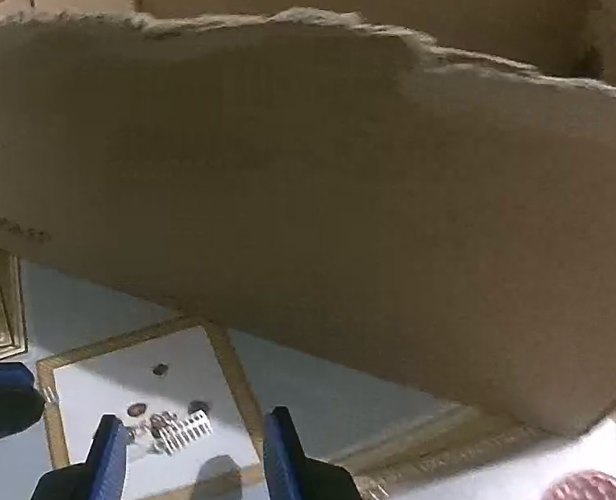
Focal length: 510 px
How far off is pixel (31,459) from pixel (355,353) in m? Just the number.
0.109
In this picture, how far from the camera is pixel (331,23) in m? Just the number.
0.085
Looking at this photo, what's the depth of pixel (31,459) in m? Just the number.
0.132
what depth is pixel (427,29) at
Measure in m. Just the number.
0.281
